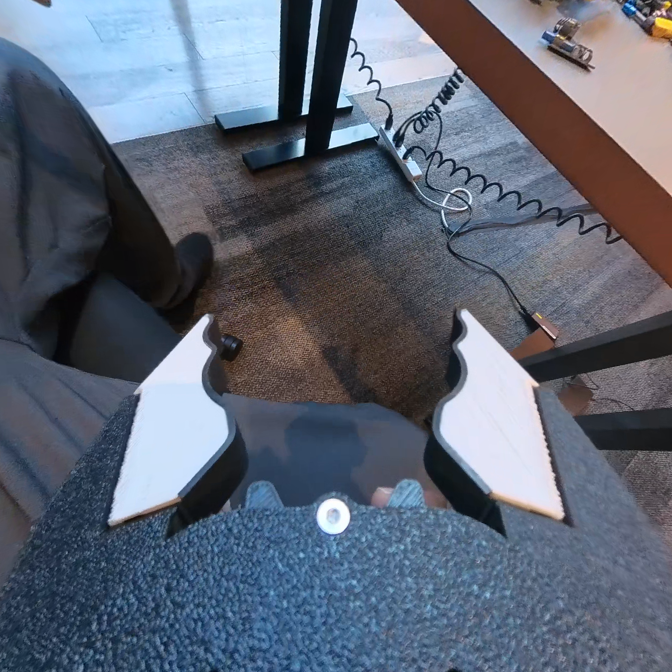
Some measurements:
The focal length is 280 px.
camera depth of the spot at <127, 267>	423 mm
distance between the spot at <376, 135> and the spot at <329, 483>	1317 mm
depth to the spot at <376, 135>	1136 mm
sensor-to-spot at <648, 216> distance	188 mm
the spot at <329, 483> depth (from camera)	197 mm
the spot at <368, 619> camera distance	40 mm
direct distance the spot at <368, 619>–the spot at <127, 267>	518 mm
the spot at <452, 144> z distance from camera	1270 mm
